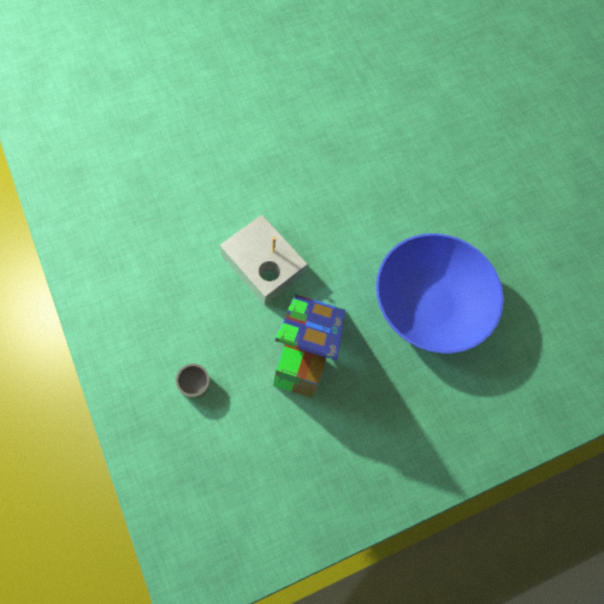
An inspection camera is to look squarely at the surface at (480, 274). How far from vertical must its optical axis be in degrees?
59
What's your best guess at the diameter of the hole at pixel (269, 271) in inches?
1.1
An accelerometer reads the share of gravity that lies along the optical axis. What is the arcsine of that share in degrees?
70
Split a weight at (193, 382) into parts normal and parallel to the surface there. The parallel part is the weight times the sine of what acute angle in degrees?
0
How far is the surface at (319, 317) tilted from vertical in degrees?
38
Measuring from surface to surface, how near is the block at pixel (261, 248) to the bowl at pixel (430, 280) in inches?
3.5
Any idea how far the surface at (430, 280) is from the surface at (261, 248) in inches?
9.1
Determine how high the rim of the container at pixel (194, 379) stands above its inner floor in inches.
0.8
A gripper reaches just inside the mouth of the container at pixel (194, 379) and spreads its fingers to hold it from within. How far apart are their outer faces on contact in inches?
1.4
